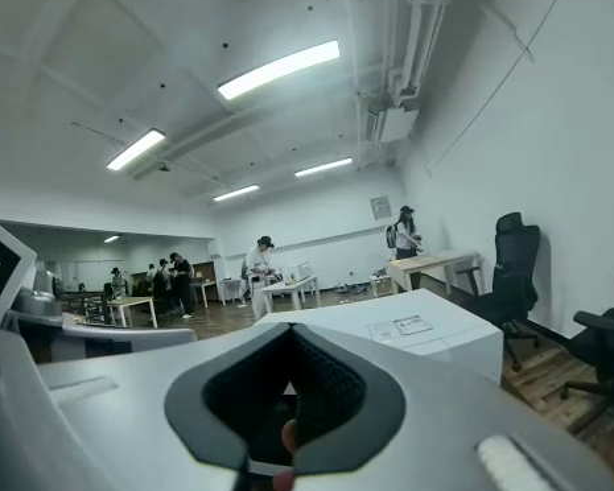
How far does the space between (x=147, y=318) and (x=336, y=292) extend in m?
4.83

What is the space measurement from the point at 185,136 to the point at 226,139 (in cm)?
76.5

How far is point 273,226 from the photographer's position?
552.3cm

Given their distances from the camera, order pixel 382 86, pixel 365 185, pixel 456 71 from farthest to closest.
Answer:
pixel 365 185 > pixel 382 86 > pixel 456 71

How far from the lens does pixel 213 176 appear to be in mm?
4440

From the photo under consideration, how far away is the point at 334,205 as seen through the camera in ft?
16.89

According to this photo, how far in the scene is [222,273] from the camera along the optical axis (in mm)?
5902

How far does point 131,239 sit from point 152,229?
300.5 centimetres

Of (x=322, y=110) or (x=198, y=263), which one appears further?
(x=198, y=263)

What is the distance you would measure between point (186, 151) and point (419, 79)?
12.207ft

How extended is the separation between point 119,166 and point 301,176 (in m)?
3.95

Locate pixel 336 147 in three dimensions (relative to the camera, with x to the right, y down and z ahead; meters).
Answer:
(0.634, -2.075, 3.923)

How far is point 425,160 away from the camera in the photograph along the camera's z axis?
3.04 m

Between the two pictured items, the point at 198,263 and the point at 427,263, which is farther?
the point at 198,263

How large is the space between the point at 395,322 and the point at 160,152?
4462 millimetres

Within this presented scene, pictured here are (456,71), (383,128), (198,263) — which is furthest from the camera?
(198,263)

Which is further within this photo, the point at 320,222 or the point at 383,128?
the point at 320,222

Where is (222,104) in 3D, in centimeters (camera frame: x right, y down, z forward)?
(-127.5, -212.6, 245.6)

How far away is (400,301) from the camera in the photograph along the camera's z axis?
429 millimetres

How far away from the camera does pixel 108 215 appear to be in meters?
2.95

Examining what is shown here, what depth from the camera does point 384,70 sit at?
1938 mm

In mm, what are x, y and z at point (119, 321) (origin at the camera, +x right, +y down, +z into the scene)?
(-4490, 1962, 3604)

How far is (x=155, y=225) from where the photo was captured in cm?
400.0
